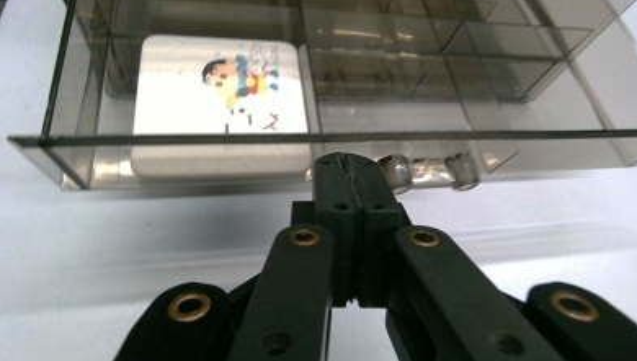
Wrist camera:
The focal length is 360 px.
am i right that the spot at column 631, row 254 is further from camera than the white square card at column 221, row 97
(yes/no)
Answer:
yes
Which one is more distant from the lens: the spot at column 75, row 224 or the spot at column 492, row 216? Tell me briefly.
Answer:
The spot at column 492, row 216 is further away.
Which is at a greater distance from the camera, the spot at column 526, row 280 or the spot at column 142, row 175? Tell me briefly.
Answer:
Looks like the spot at column 526, row 280.
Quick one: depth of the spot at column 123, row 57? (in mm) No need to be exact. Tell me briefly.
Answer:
Somewhere near 146 millimeters.
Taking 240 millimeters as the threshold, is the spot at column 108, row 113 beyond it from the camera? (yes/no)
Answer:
no
